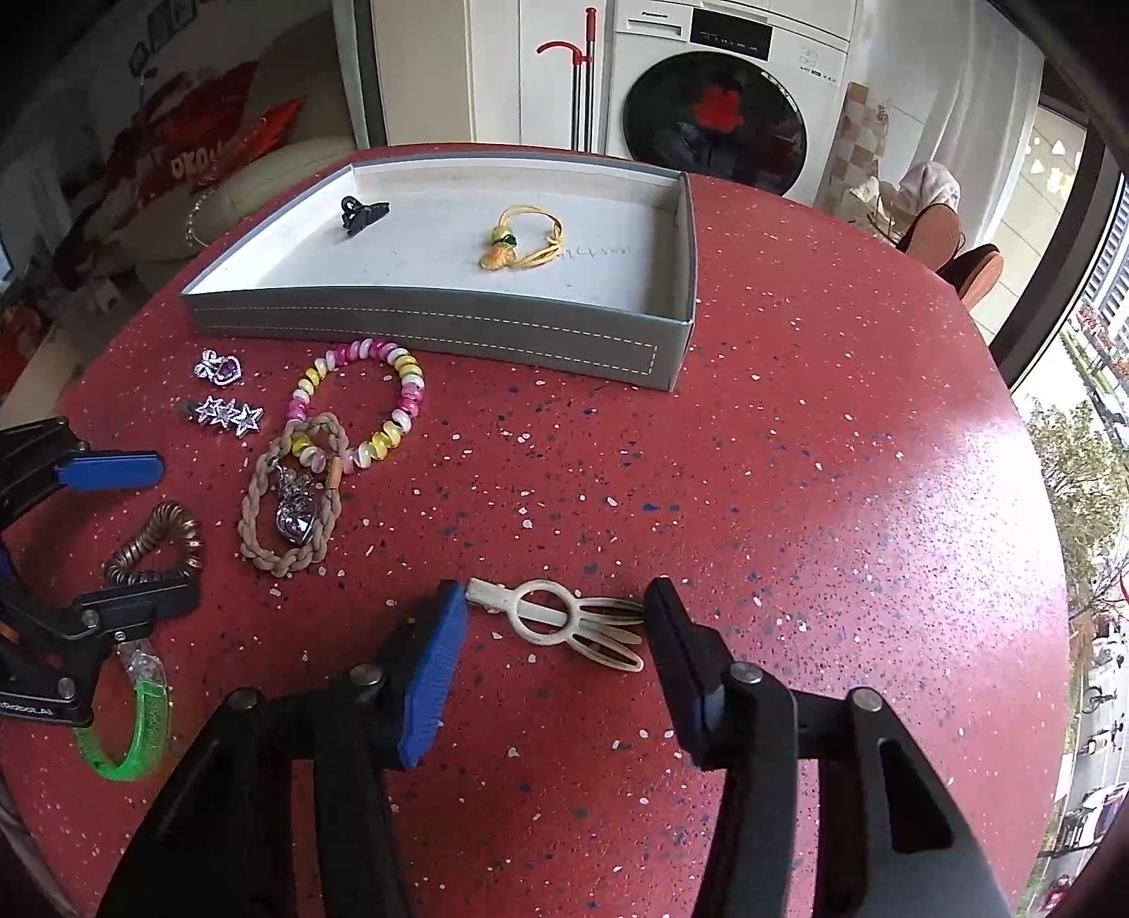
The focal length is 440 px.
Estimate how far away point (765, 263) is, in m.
0.245
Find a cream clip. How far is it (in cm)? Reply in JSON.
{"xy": [558, 622], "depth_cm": 12.5}
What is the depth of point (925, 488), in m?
0.151
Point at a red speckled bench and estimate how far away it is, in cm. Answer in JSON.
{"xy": [812, 460], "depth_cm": 15.8}
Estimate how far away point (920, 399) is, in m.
0.183
